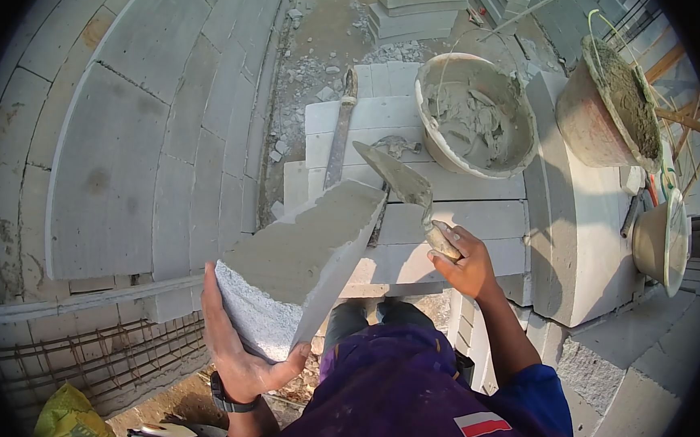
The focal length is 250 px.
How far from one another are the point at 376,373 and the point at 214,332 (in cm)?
27.5

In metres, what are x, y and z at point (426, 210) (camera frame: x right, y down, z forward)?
(0.131, -0.014, 0.408)

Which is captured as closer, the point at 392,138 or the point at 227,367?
the point at 227,367

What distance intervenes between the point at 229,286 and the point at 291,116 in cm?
151.9

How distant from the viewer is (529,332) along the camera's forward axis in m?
0.499

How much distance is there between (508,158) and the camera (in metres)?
0.453

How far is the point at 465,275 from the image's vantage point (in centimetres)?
35.2

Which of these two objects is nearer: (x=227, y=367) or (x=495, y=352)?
(x=227, y=367)

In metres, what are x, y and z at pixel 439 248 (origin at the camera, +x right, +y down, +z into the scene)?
(0.148, 0.050, 0.392)

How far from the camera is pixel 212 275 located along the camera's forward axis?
21.3 centimetres

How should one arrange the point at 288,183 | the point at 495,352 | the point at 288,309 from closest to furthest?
the point at 288,309 → the point at 495,352 → the point at 288,183

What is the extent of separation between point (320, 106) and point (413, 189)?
419 millimetres

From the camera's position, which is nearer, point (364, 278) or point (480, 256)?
point (480, 256)

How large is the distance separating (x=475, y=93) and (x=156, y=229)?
39.85 inches

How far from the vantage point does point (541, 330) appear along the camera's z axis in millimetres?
444

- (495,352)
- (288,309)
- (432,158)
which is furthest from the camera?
(432,158)

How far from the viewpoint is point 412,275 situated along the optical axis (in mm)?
581

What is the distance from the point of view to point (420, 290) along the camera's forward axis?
769 mm

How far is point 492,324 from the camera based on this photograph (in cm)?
33.8

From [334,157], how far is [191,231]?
25.72 inches

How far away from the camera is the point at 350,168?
625mm

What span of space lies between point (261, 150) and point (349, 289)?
106.3 cm

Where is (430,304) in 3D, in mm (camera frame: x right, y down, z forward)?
(460, 494, 1309)
